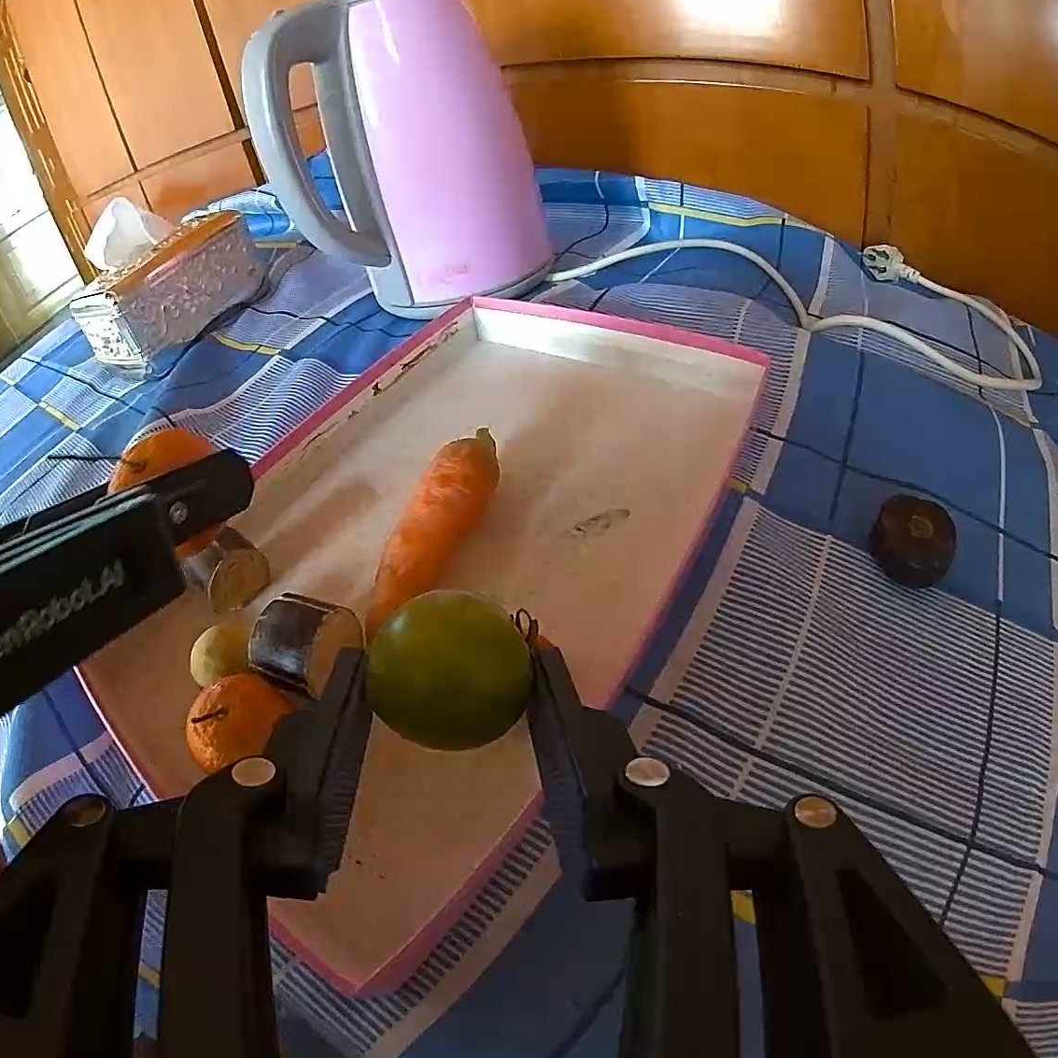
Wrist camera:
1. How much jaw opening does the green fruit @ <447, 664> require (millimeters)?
32 millimeters, roughly.
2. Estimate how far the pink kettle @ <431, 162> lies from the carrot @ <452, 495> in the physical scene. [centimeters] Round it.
approx 23 centimeters
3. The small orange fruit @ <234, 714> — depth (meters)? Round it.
The camera is 0.16 meters from the small orange fruit @ <234, 714>.
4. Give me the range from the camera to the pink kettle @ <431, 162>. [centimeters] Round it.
31 centimeters, roughly.
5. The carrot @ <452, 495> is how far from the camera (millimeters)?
It's about 220 millimeters away.
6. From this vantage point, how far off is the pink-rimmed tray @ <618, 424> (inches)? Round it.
The depth is 10 inches.
